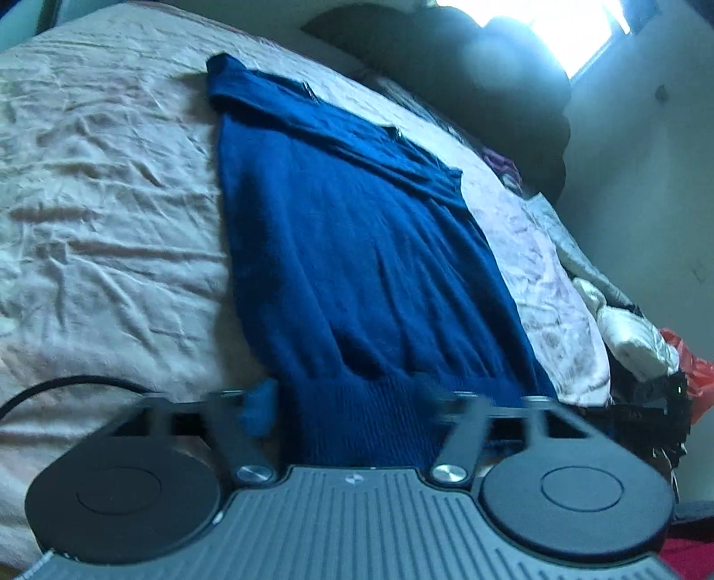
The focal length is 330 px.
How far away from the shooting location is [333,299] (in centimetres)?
21.4

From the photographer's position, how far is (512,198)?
3.154 feet

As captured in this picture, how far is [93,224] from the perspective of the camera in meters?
0.142

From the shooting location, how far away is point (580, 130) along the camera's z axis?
174.5 centimetres

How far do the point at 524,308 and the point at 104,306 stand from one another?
18.88 inches

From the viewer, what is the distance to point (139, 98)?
0.751 feet

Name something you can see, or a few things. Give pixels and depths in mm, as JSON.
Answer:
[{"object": "wrinkled pink bed sheet", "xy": [103, 200], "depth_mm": 154}, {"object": "dark blue knitted sweater", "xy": [357, 249], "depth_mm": 266}]

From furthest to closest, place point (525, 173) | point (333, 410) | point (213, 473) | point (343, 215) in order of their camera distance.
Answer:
1. point (525, 173)
2. point (343, 215)
3. point (333, 410)
4. point (213, 473)

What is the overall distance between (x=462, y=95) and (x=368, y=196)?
166.0 centimetres

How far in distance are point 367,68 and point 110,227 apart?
1.640 meters

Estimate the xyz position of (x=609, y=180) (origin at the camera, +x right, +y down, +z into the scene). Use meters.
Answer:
(1.927, -0.894, 1.828)

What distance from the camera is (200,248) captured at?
0.608 feet

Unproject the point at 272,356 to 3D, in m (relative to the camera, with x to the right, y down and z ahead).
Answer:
(-0.041, 0.029, 0.165)

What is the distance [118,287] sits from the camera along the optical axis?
0.452ft

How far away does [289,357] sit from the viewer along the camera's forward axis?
16.7 centimetres

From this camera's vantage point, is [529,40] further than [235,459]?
Yes

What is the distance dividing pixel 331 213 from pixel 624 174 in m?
2.619

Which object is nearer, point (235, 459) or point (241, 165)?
point (235, 459)
